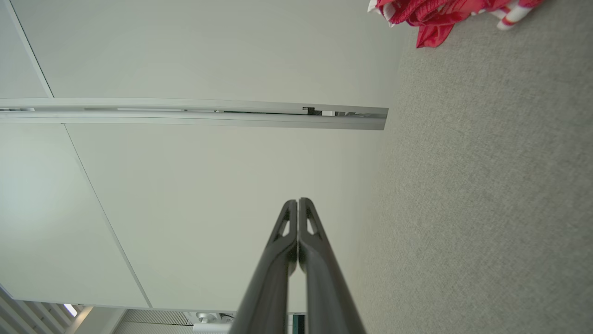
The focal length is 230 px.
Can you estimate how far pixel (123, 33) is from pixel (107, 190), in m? 0.534 m
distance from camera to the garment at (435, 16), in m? 0.206 m
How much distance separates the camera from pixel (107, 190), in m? 0.822 m
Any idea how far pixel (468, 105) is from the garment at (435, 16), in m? 0.095 m
